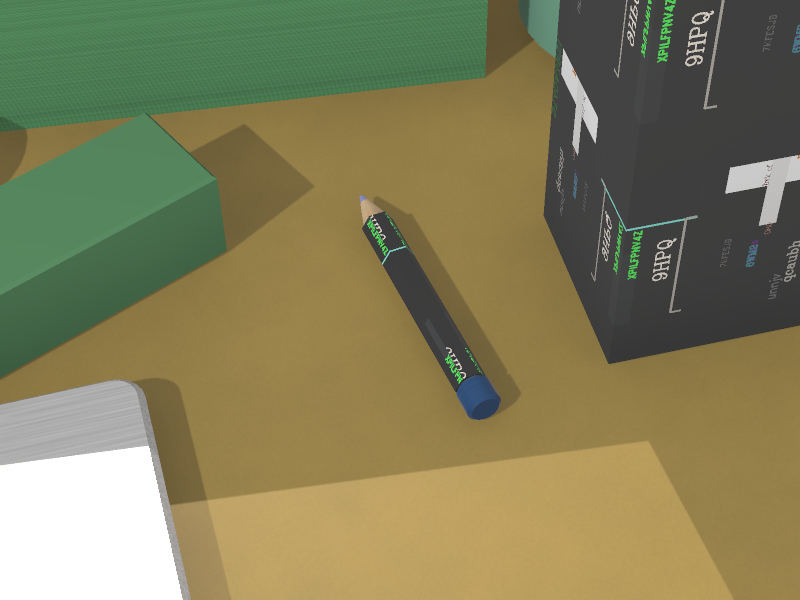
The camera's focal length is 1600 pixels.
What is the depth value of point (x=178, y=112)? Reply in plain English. Point (x=178, y=112) sits about 0.531 meters away.
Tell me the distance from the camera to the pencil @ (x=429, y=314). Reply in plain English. Close to 0.457 meters.
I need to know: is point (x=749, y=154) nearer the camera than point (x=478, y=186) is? yes
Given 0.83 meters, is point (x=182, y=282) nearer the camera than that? yes
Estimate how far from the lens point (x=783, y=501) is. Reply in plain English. Somewhere near 0.424 meters.
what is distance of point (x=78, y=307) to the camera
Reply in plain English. 0.458 meters or so.
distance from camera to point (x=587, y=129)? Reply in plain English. Roughly 0.432 meters.
